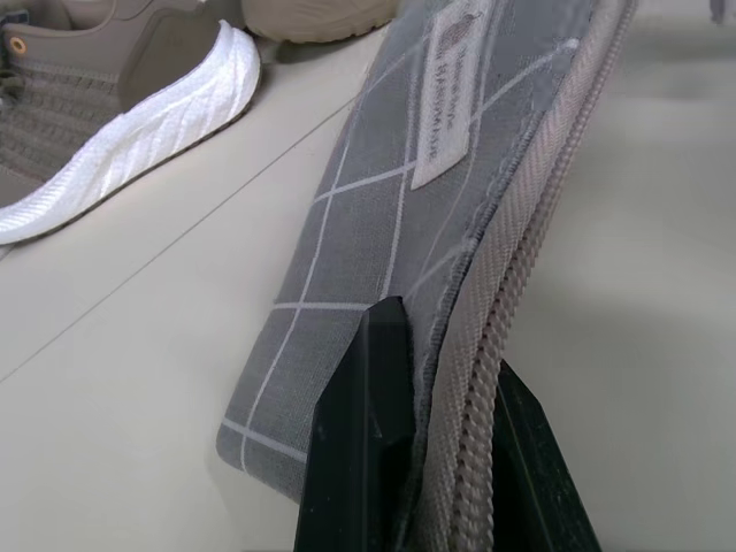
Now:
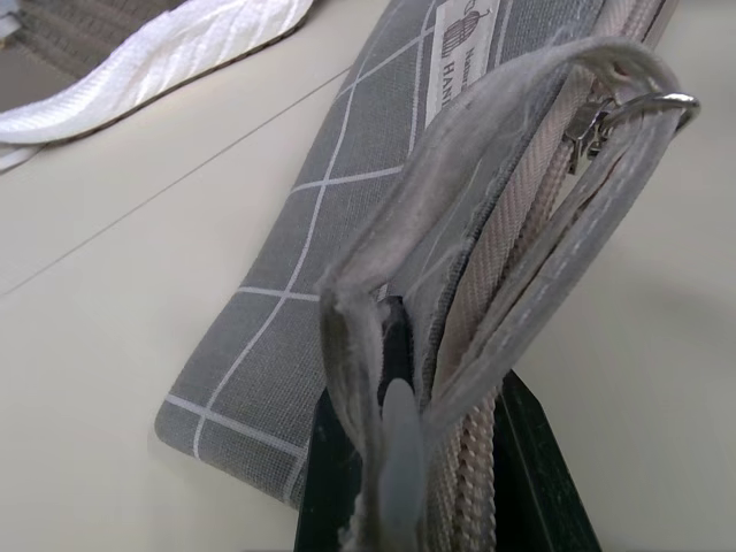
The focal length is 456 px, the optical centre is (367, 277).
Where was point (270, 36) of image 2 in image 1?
[219, 123]
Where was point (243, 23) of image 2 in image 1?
[192, 116]
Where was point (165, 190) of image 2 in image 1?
[130, 280]
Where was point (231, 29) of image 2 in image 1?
[182, 122]
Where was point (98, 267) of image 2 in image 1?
[71, 362]
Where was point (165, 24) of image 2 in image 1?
[120, 125]
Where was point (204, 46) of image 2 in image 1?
[158, 139]
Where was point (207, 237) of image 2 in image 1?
[169, 324]
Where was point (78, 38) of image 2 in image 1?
[42, 146]
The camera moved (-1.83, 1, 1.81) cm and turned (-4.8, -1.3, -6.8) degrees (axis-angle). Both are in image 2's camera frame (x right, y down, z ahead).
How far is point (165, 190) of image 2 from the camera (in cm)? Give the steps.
Same point in image 1: (130, 280)
Lens distortion: small
Without the rotation = (130, 280) rotated by (4.8, 1.3, 6.8) degrees = (145, 215)
Disparity in y = 215 − 190 = 25 px
Pixels from centre = 215 − 277 = -62 px
Depth = (focal length × move down − pixels from centre × move ahead) ÷ disparity = (456 × 1 − (-62) × 1.81) ÷ 25 = (456 − (-112.22)) ÷ 25 = 568.22 ÷ 25 = 22.7 cm
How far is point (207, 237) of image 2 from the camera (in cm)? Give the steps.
Same point in image 1: (169, 324)
Lens distortion: small
Without the rotation = (169, 324) rotated by (4.8, 1.3, 6.8) degrees = (180, 263)
Disparity in x = 180 − 207 = -27 px
Pixels from centre = 180 − 367 = -187 px
Depth = (focal length × move right − pixels from centre × move ahead) ÷ disparity = (456 × (-1.83) − (-187) × 1.81) ÷ (-27) = (-834.48 − (-338.47)) ÷ (-27) = -496.01 ÷ (-27) = 18.4 cm
